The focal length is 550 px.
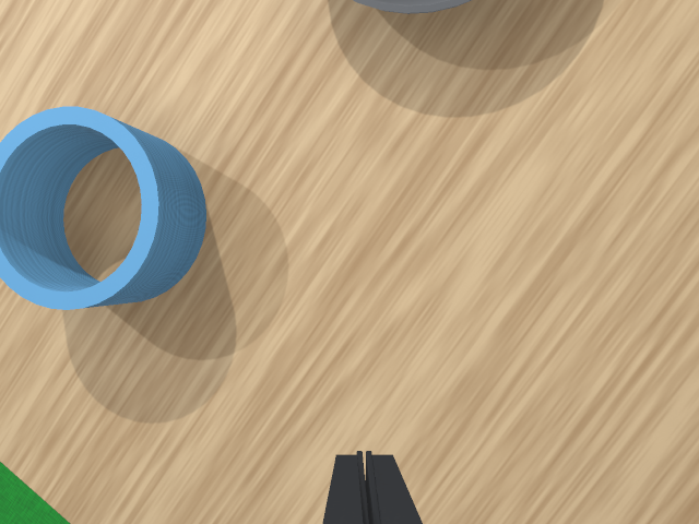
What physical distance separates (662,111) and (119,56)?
27.4 centimetres

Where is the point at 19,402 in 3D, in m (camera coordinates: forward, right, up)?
(0.309, -0.184, -0.078)

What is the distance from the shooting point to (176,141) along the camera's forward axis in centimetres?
29.3

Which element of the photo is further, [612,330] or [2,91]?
[2,91]

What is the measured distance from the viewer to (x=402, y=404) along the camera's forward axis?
0.886ft

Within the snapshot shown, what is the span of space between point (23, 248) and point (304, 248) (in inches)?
5.38

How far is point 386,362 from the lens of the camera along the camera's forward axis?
272mm

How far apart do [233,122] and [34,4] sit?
5.42 inches

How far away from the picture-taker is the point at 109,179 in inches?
11.80

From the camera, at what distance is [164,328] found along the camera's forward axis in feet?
0.96

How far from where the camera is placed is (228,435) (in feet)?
0.94

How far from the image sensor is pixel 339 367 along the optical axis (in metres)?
0.28

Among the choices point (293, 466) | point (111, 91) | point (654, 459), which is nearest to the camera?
point (654, 459)

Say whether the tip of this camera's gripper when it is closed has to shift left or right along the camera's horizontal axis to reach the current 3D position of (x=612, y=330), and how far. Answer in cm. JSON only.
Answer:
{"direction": "right", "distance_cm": 11.7}

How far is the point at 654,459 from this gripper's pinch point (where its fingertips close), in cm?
19.5

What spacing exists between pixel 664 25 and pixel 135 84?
10.30 inches

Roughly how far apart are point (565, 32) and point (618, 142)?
2.25 inches

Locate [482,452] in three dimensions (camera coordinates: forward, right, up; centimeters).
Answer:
(26.3, 6.3, -9.1)

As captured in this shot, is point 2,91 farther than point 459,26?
Yes

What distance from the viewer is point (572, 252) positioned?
0.26 meters

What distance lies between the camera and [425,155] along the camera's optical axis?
26.9cm

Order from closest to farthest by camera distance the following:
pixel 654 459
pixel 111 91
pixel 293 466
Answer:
pixel 654 459 < pixel 293 466 < pixel 111 91

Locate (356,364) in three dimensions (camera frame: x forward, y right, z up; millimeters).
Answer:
(274, 4, -51)

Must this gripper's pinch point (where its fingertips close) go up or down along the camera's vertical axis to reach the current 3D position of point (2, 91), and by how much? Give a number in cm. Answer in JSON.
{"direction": "up", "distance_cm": 14.3}

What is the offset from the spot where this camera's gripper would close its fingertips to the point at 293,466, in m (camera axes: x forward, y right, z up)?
(0.165, -0.031, -0.057)

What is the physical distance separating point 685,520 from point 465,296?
5.41 inches

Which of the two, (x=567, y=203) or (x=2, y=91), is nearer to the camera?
(x=567, y=203)
